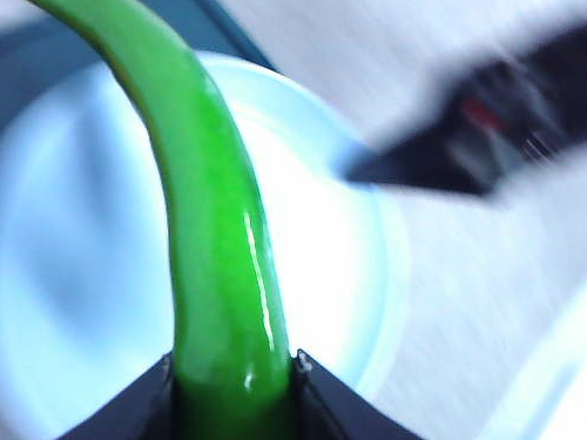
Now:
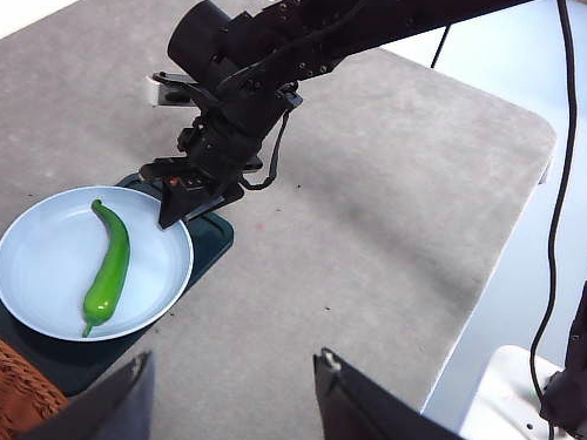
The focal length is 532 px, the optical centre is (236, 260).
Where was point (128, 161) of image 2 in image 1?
out of view
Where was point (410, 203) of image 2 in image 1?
hidden
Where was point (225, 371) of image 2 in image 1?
hidden
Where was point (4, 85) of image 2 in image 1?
out of view
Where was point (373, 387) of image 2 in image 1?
on the gripper
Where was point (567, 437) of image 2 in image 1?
out of view
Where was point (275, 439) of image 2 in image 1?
out of view
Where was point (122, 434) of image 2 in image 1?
on the gripper
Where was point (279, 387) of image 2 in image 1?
hidden
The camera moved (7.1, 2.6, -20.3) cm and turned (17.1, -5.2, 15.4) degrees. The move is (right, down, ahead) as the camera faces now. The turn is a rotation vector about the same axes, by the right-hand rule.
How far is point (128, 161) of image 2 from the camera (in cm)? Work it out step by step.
Same point in image 1: out of view, so can't triangulate
Depth by eye ≈ 68.9 cm
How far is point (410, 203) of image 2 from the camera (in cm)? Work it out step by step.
Same point in image 1: hidden, so can't triangulate
Depth by eye ≈ 68.6 cm
